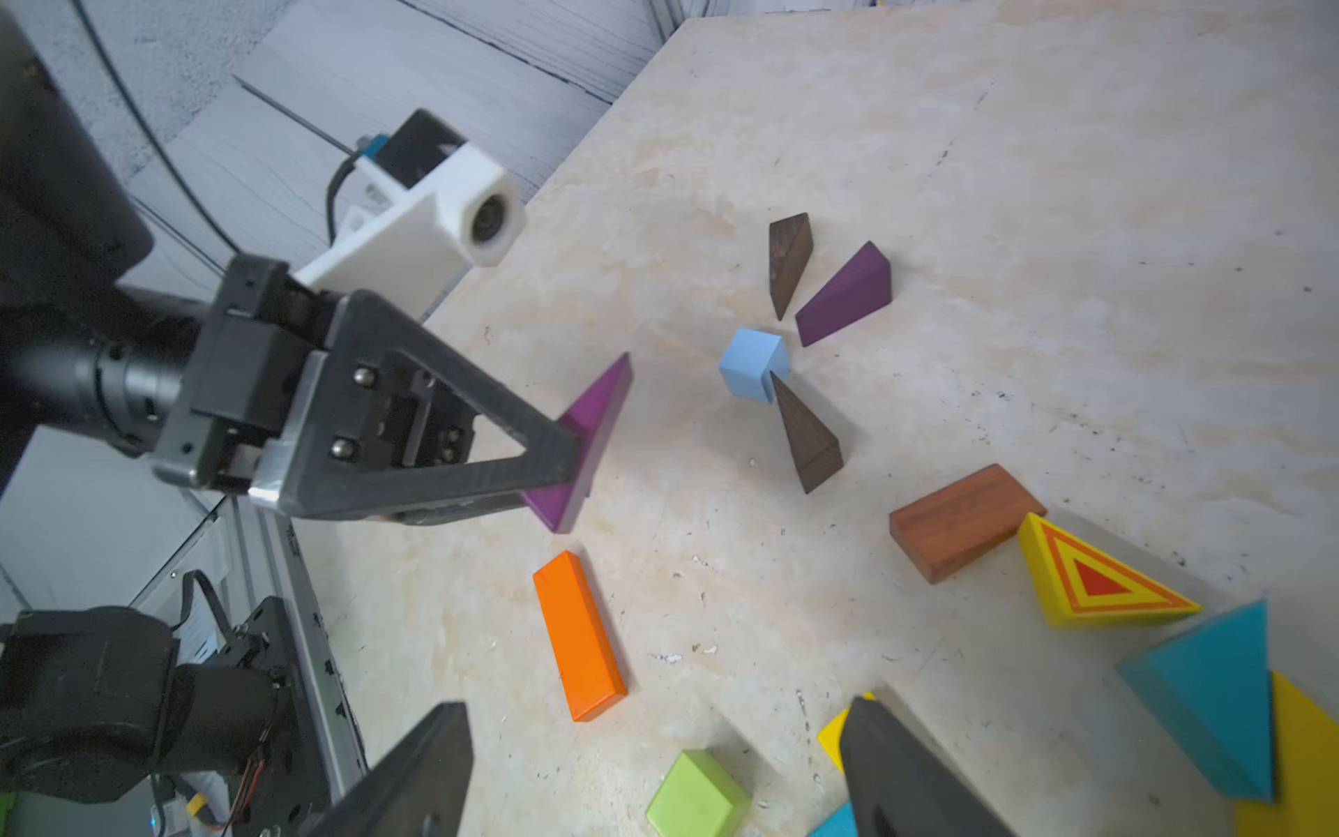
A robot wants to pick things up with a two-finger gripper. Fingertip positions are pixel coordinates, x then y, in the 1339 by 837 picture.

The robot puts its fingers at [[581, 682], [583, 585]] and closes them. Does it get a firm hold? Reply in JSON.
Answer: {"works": false, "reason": "too_narrow"}

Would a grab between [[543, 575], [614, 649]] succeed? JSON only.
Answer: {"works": false, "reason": "finger_hits_object"}

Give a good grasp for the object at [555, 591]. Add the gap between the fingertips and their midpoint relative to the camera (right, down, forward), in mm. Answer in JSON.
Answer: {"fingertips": [[548, 655], [617, 606]], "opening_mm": 52, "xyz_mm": [-46, 103, 279]}

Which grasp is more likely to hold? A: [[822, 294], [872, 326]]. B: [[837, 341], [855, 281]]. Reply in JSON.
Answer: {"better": "A", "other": "finger_hits_object"}

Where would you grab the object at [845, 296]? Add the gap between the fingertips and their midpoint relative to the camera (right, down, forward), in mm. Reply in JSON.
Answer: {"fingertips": [[822, 278], [871, 339]], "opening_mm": 59, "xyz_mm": [115, -80, 291]}

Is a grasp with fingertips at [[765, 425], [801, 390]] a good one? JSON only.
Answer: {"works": true}

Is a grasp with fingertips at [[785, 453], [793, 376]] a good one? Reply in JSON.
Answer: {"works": false, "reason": "too_narrow"}

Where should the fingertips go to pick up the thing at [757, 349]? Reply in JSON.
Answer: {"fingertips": [[763, 423], [806, 391]]}

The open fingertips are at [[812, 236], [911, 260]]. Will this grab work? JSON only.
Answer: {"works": false, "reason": "finger_hits_object"}

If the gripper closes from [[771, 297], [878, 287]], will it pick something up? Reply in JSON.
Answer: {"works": false, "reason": "blocked"}

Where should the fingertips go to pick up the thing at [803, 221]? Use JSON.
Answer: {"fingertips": [[759, 281], [819, 270]]}

